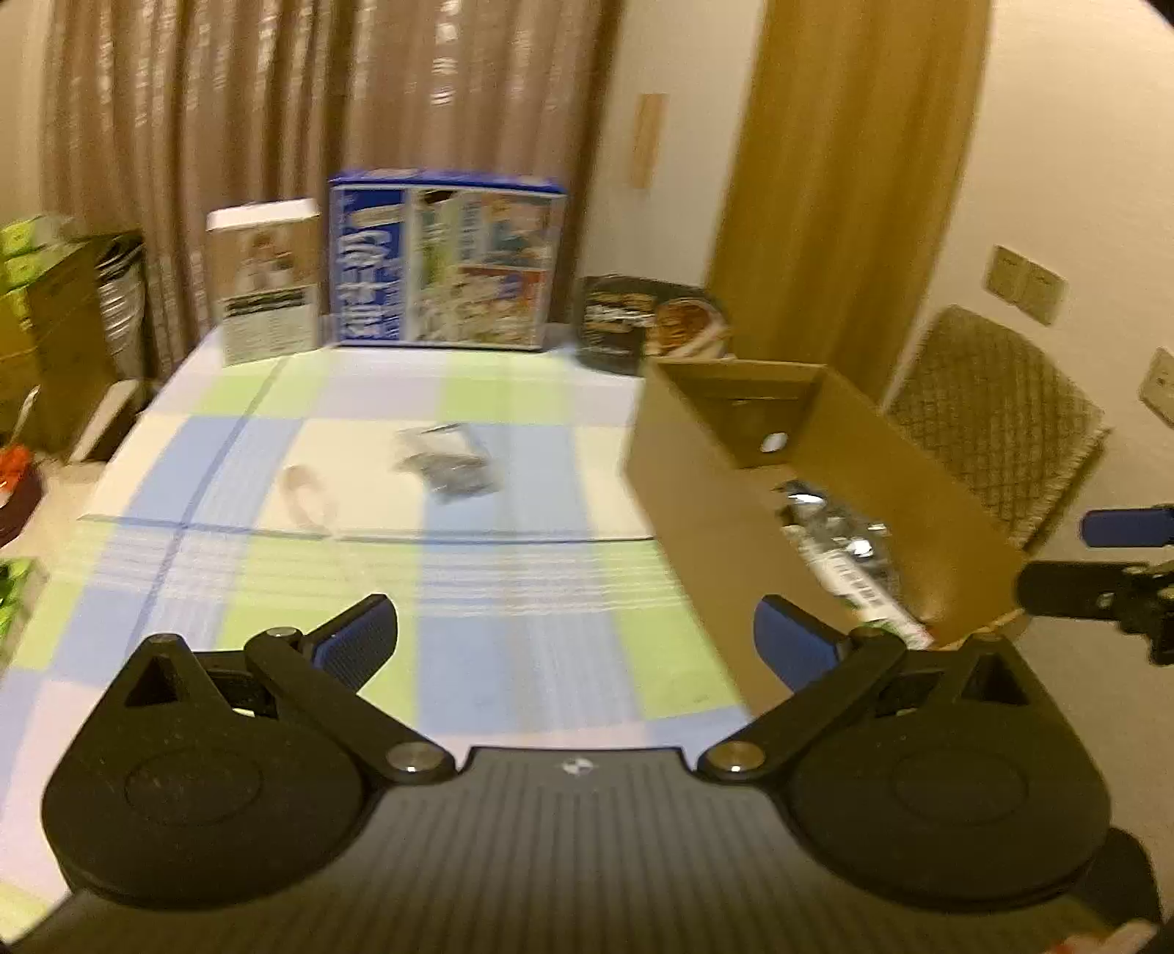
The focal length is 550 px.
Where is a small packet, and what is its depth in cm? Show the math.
Location: (446, 455)
Opposite edges: (403, 467), (489, 457)
Span in the image = sqrt((489 - 403)^2 + (467 - 457)^2) = 87 px
Physical span ≈ 8.3 cm
Distance = focal length * physical span / span in the image = 550 * 8.3 / 87 = 52.5 cm
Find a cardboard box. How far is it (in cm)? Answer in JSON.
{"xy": [434, 256], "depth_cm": 61.3}
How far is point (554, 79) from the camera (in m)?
1.211
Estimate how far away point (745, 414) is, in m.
0.526
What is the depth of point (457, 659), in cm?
34.5
